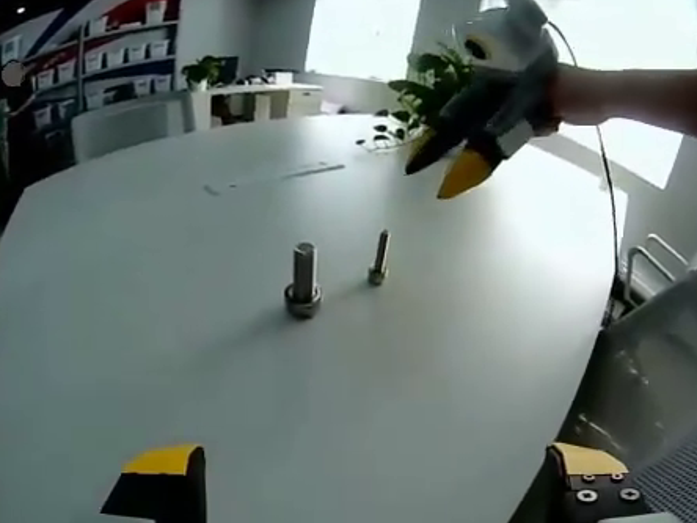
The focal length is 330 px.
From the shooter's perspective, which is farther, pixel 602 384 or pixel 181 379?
pixel 602 384

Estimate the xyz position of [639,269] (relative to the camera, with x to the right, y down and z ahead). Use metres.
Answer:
(1.456, -0.025, 1.202)

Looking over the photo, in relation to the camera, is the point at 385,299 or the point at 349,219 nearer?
the point at 385,299

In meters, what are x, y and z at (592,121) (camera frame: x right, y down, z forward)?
(0.222, -0.141, 0.230)

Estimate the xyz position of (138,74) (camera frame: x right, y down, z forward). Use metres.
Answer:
(-2.811, -2.636, 3.323)

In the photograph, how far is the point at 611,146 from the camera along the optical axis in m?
1.773

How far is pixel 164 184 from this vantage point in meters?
0.572

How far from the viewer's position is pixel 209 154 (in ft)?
2.469

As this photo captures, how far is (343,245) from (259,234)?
0.110 meters

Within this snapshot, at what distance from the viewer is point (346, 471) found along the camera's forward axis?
7.18 inches

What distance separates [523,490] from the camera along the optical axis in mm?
169

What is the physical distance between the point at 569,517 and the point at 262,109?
356.4 centimetres

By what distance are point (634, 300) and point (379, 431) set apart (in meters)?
1.582

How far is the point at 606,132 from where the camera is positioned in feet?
5.789

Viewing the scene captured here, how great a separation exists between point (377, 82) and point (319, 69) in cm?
95.6

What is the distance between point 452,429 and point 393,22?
12.382 ft

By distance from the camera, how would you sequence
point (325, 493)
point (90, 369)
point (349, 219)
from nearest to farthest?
point (325, 493) → point (90, 369) → point (349, 219)

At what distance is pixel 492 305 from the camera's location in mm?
350

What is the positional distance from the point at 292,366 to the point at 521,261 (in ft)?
1.226

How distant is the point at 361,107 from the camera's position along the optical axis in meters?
3.477

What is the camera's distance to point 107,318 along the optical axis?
0.270m

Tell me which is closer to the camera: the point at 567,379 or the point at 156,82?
the point at 567,379

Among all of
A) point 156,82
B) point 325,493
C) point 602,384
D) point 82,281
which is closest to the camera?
point 325,493
